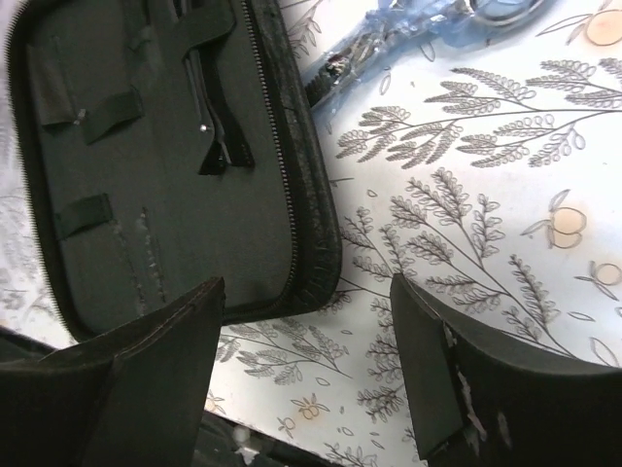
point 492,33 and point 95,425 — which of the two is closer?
point 95,425

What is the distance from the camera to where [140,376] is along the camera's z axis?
0.076 metres

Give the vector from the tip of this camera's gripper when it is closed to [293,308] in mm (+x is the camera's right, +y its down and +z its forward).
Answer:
(-5, 9, 1)

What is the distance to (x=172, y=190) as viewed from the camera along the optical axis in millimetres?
205

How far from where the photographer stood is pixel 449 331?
0.092 meters

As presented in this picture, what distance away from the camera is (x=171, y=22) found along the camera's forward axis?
19.6 centimetres

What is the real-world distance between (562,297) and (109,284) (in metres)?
0.221

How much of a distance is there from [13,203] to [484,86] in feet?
1.125

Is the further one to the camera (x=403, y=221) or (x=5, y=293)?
(x=5, y=293)

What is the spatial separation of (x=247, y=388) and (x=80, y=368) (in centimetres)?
14.4

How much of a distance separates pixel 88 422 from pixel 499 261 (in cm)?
12.8

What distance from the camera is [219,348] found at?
0.202 meters

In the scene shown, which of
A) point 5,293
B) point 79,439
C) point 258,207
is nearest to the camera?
point 79,439

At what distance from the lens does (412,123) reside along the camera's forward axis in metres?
0.146

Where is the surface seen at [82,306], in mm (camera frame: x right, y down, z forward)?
(-135, 41, 224)

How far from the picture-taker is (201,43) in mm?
164

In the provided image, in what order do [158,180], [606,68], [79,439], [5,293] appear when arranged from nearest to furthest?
[79,439], [606,68], [158,180], [5,293]

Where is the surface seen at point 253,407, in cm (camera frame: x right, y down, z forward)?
(-3.0, 8.6, 19.4)

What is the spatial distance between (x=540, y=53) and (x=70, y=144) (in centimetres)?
24.2

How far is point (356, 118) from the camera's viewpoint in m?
0.158

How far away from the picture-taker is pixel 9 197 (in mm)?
303

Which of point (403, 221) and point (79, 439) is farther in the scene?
point (403, 221)

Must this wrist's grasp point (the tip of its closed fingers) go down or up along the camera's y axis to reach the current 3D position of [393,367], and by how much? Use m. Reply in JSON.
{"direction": "down", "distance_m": 0.034}

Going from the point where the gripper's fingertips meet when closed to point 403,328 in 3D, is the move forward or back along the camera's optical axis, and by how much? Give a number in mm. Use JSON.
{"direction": "back", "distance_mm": 20}

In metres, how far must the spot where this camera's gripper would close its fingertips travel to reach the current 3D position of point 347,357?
0.041

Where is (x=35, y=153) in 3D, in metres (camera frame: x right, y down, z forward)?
(-0.168, -0.051, 0.230)

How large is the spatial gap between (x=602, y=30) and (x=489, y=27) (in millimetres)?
33
